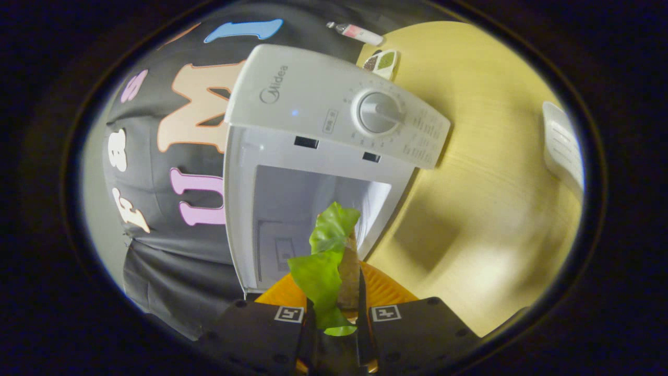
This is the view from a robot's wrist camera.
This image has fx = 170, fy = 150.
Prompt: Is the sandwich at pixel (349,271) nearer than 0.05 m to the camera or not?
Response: No

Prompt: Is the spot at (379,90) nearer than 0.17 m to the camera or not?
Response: Yes

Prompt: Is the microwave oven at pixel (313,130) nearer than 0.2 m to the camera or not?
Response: Yes

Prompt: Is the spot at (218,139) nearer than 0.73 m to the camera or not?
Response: Yes

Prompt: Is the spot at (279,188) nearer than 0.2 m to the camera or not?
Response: No

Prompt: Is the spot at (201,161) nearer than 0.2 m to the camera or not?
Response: No

